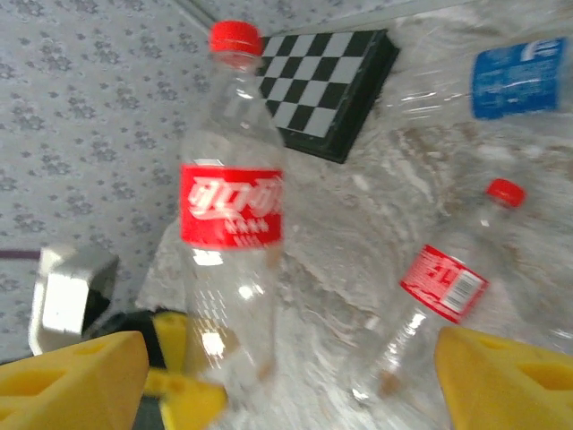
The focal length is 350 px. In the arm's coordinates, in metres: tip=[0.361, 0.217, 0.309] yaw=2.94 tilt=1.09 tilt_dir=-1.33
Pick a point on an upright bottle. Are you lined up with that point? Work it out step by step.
Upright bottle: at (231, 216)
Spot straight below the gripper: (510, 380)
Gap right in the picture: about -0.070 m
Gap up in the picture: about 0.079 m
Picture right, in the arm's axes = (cos(yaw), sin(yaw)) = (cos(2.94), sin(2.94)) = (-0.980, 0.200)
Picture up, in the arm's axes = (-sin(yaw), cos(yaw)) = (-0.200, -0.980)
Move = gap right * picture right + gap up * picture up = -0.070 * (-0.980, 0.200) + 0.079 * (-0.200, -0.980) = (0.053, -0.091) m
Target = tip + move = (0.361, 0.217) + (0.053, -0.091) = (0.414, 0.126) m
Distance to move = sqrt(0.053^2 + (-0.091)^2) = 0.105 m
Lined up (within 0.02 m)? 0.105 >= 0.02, so no
